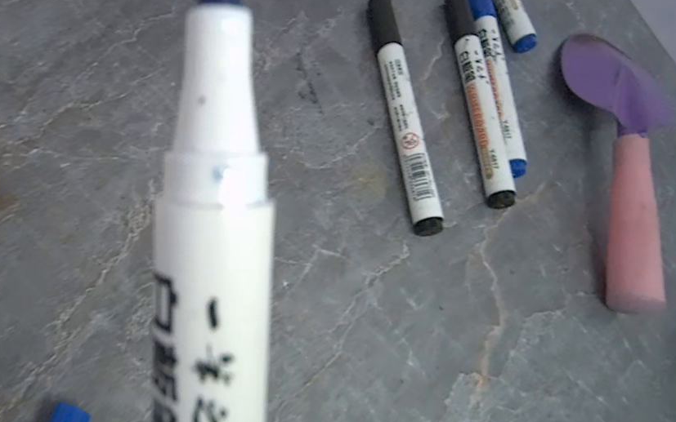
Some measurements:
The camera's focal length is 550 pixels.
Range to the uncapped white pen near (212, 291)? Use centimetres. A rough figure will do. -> Maybe 5 centimetres.
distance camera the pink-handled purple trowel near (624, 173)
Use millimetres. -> 379 millimetres from the camera.
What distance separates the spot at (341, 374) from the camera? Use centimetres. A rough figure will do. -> Approximately 25 centimetres.
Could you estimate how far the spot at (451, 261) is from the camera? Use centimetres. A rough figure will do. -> Looks like 31 centimetres.
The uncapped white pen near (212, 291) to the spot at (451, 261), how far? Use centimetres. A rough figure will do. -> About 26 centimetres, straight-line.
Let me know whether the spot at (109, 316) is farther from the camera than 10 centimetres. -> yes
